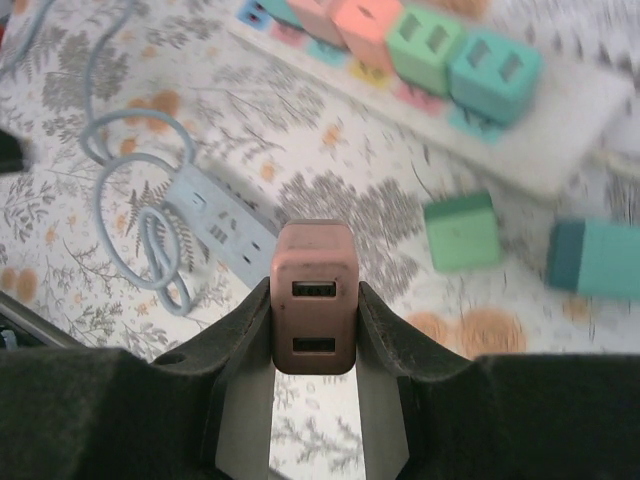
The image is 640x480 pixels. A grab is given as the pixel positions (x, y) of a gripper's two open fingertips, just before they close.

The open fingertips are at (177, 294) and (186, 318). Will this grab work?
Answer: No

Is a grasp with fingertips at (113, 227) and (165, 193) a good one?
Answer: Yes

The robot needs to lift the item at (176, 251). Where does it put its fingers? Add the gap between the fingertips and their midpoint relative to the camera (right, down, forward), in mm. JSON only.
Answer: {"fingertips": [[115, 244], [176, 194]], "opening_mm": 82, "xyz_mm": [-159, -16, 352]}

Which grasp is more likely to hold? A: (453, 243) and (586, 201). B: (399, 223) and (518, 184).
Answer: B

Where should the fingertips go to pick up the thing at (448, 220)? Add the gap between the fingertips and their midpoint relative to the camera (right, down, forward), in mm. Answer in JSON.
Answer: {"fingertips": [[416, 244], [516, 226]], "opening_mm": 63, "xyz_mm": [93, -1, 256]}

